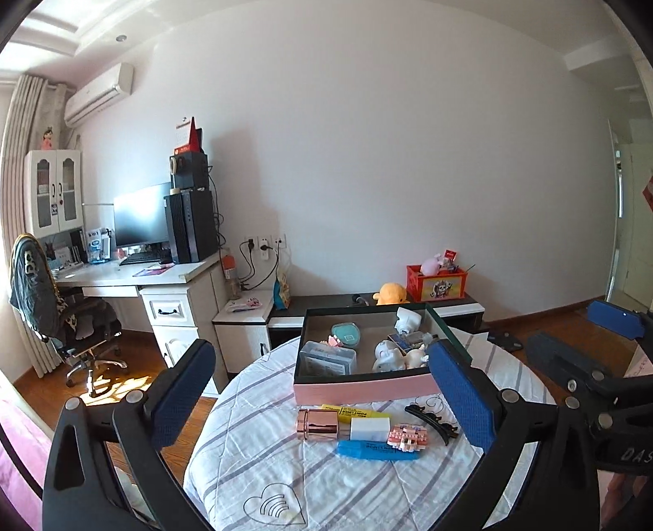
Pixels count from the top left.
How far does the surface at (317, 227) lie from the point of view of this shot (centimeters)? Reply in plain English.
I'd say 149 cm.

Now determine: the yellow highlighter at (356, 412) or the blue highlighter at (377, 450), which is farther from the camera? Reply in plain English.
Farther: the yellow highlighter

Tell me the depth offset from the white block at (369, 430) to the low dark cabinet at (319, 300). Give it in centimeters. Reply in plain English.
It's 124 cm deeper.

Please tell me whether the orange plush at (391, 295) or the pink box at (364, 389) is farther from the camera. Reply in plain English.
The more distant is the orange plush.

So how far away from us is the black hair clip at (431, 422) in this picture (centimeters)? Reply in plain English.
It's about 29 cm away.

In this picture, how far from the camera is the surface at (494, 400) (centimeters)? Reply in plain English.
6 cm.

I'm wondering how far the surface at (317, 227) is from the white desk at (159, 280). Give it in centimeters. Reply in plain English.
roughly 91 cm

